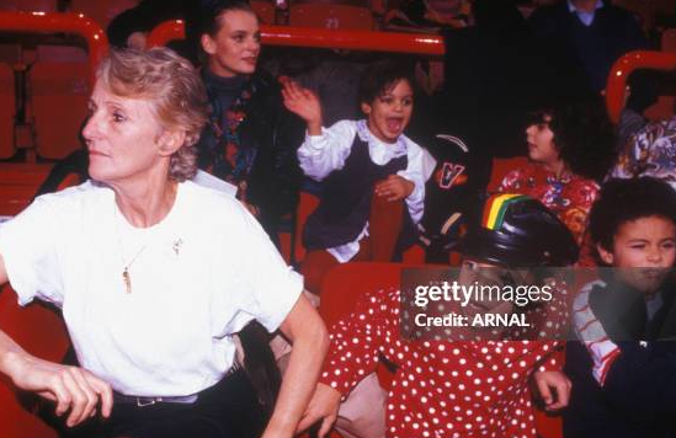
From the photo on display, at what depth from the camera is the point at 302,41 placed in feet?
7.35

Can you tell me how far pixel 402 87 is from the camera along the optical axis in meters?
2.36

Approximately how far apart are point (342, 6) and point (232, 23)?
7.76ft

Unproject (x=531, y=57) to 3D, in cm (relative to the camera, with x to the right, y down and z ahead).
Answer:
(64, -53, 245)

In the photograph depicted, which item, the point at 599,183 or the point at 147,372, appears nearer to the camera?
the point at 147,372

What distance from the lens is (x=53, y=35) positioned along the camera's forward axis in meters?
4.22

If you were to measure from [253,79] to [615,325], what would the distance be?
1413mm

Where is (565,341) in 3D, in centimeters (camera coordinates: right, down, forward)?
(49, 27, 161)

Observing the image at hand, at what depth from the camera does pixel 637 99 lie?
2811 mm

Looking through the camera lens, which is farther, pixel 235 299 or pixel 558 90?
pixel 558 90

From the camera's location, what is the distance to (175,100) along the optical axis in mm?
1432

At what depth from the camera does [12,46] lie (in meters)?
4.01

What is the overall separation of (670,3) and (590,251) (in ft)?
13.2

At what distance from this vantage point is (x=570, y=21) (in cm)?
295

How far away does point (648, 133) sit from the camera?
2.28 m

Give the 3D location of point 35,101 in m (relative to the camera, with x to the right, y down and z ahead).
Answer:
(-1.54, -0.60, 3.76)

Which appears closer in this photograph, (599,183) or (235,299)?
(235,299)

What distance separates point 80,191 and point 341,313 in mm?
617

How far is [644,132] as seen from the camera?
2.28 meters

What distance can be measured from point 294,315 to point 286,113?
3.55 ft

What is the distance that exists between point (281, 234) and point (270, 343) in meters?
0.91
